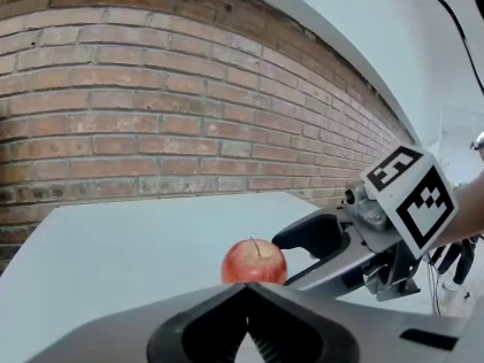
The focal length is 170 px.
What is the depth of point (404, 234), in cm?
10.6
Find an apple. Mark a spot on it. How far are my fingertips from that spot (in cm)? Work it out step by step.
Where the fingertips would meet: pixel (259, 284), depth ≈ 11.0 cm
Apple: pixel (254, 261), depth ≈ 18.4 cm
Forward = object depth − fingertip depth = 18.4 − 11.0 = 7.4 cm
Right of the fingertips ≈ 0.0 cm
Down from the fingertips ≈ 0.9 cm
Straight-line distance = √(forward² + right² + down²) = √(7.4² + 0.0² + 0.9²) = 7.5 cm
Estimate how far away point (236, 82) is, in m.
0.48
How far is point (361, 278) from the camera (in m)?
0.13
